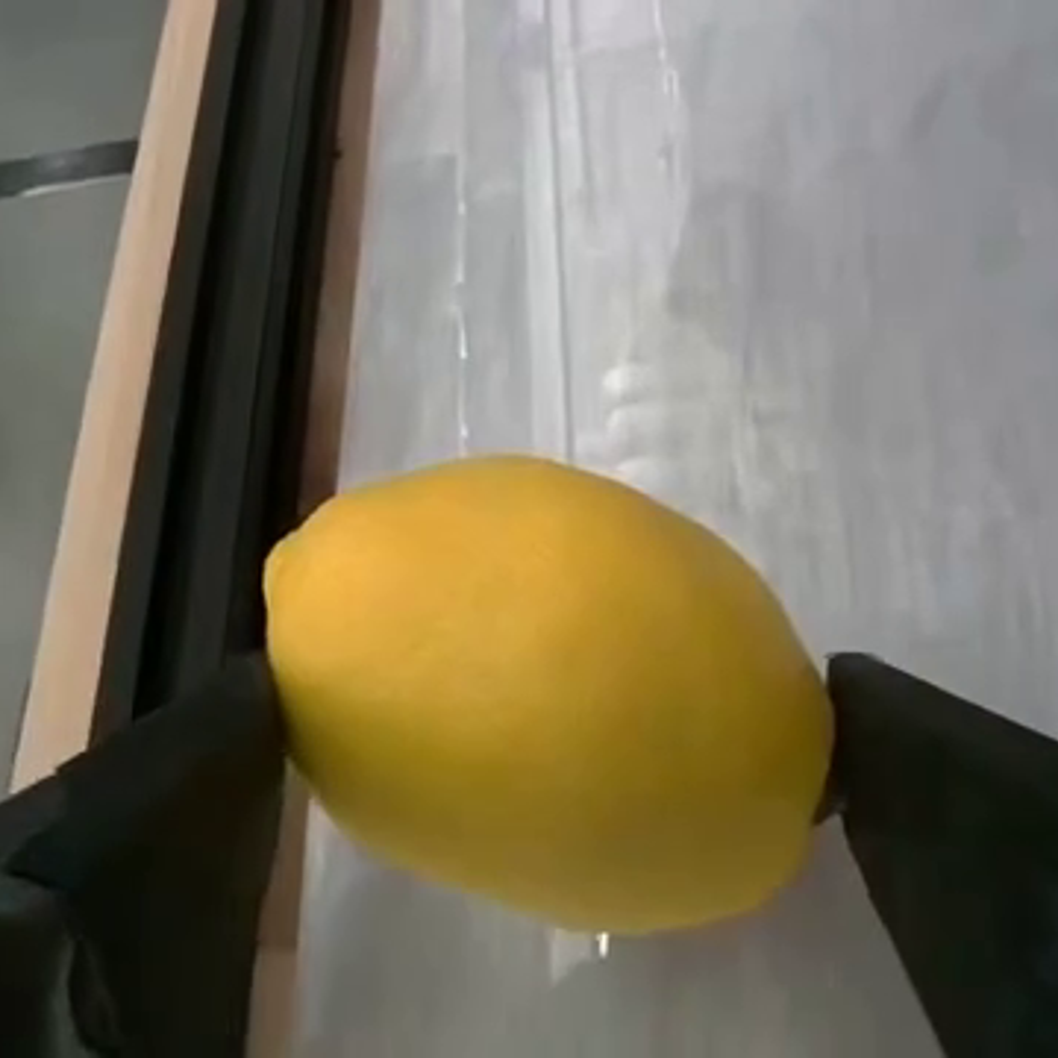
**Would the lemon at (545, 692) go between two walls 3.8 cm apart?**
no

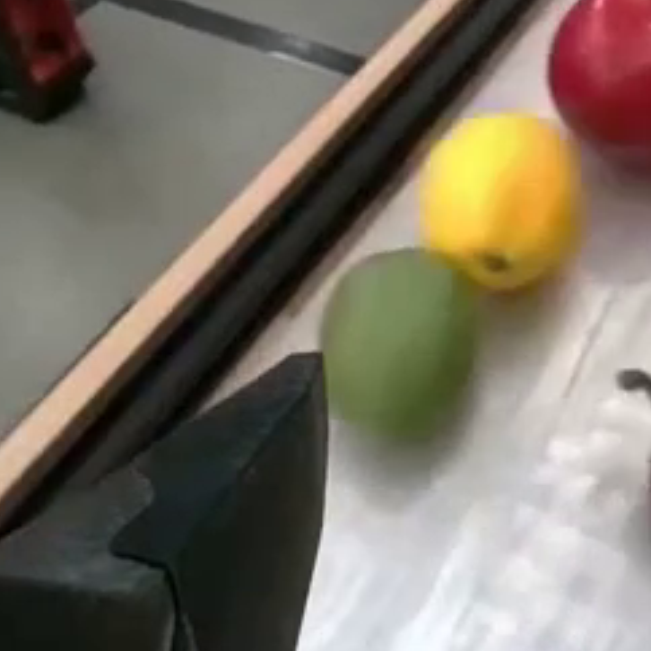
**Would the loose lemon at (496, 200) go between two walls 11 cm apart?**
yes

